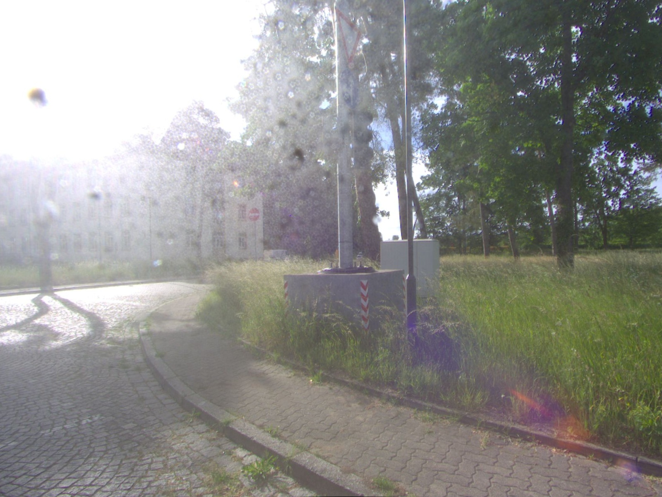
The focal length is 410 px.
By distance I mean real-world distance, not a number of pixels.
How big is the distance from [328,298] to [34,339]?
19.7 feet

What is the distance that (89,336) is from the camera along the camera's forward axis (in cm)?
828

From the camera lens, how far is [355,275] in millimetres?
5658

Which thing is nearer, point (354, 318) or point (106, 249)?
point (354, 318)

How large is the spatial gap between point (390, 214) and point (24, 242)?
5432 cm

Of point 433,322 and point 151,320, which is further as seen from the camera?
point 151,320

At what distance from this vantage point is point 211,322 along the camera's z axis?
8464 mm

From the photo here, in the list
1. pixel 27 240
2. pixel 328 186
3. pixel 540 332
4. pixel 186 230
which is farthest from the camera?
pixel 27 240

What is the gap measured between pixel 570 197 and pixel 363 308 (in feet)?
44.6

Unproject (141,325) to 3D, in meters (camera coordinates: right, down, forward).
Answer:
(-4.12, 1.62, 8.98)

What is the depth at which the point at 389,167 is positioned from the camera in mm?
10630

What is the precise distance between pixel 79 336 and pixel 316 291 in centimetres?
554

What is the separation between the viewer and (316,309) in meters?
5.77

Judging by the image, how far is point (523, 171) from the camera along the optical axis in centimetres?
1558

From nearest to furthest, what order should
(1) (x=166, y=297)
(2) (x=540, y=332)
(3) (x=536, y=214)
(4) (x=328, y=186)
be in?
(2) (x=540, y=332) < (1) (x=166, y=297) < (3) (x=536, y=214) < (4) (x=328, y=186)

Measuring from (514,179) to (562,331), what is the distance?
12.6 meters

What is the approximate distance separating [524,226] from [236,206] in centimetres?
4009

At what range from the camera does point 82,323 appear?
1003cm

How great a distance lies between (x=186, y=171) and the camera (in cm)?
4542

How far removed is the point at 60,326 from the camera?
9640mm

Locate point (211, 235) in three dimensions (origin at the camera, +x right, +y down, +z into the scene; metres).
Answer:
(-14.02, -1.48, 48.48)

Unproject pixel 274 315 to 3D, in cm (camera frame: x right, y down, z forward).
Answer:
(-83, 96, 605)

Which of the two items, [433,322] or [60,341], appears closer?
[433,322]
